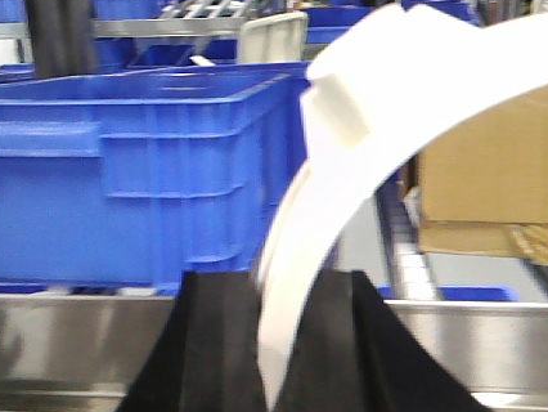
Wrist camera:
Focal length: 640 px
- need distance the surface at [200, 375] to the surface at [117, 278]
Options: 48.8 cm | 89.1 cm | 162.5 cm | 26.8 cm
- 48.8 cm
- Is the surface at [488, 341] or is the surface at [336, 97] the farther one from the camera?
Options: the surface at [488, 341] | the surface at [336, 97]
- the surface at [488, 341]
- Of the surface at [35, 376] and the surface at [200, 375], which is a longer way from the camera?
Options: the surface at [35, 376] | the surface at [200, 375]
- the surface at [35, 376]
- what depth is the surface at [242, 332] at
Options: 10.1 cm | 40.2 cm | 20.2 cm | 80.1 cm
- 10.1 cm
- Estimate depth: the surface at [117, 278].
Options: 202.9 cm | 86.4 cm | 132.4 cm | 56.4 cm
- 56.4 cm
